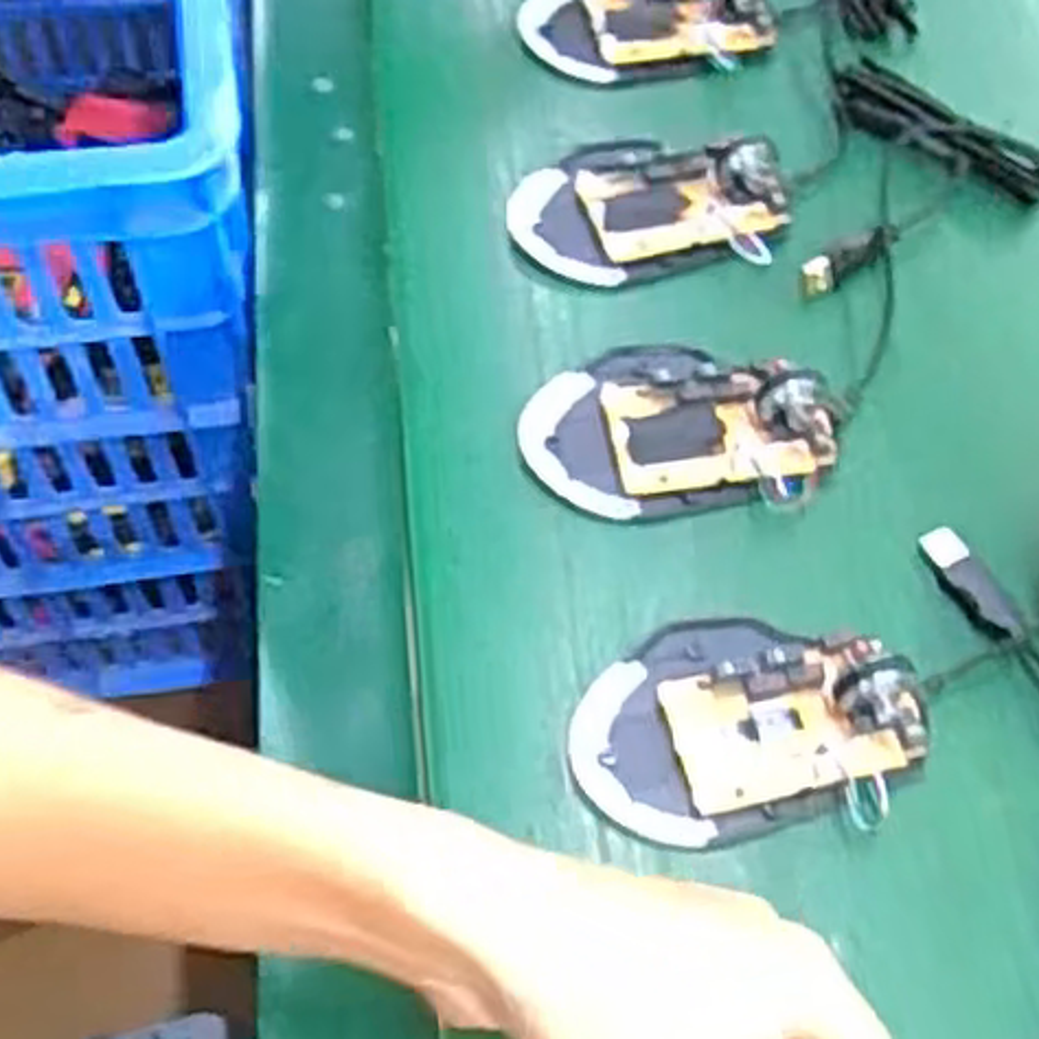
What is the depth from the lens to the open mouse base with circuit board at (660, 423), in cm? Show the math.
Edge pixels: (516, 433), (839, 433)
Physical span across the line of sight ≈ 11.6 cm
Apparent span = 839 − 516 = 323 px
Focal length ≈ 1420 px
Depth = focal length × physical span / apparent span = 1420 × 11.6 / 323 = 51.0 cm
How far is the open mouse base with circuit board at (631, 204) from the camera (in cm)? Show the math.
Edge pixels: (506, 232), (787, 186)
Physical span across the line of sight ≈ 11.3 cm
Apparent span = √((787 − 506)² + (232 − 186)²) = 285 px
Depth = focal length × physical span / apparent span = 1420 × 11.3 / 285 = 56.3 cm
